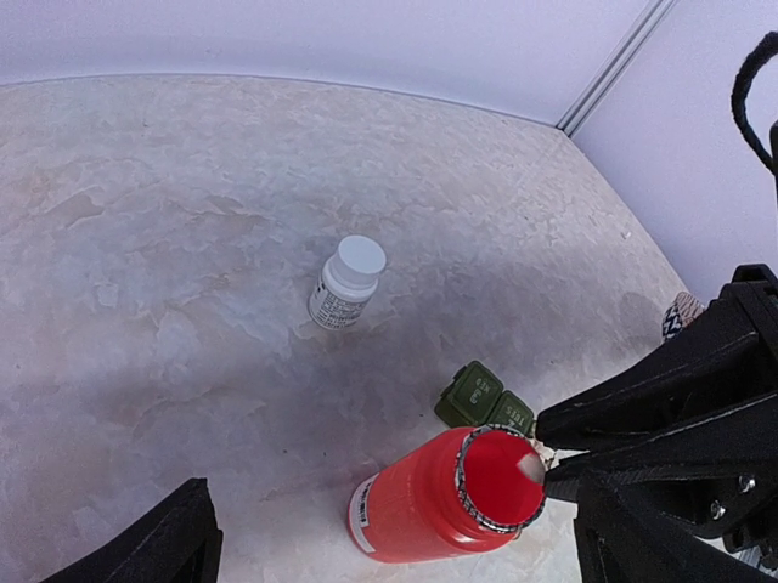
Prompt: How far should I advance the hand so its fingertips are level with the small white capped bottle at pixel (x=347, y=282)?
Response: 15.5 cm

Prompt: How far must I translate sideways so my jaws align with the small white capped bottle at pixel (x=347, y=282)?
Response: 2.5 cm to the left

